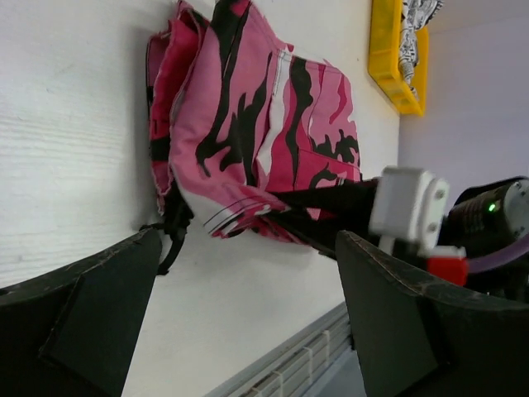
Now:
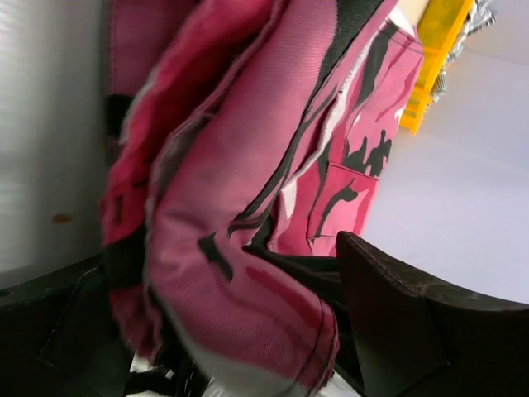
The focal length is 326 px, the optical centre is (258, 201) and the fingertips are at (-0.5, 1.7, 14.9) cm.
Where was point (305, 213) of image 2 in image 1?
[288, 181]
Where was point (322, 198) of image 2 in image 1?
[301, 172]
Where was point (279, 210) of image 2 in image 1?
[258, 170]
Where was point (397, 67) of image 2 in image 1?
[326, 84]
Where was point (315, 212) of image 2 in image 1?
[298, 182]
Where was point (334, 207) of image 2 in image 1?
[318, 183]
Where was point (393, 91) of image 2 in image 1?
[333, 100]
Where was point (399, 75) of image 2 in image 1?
[331, 89]
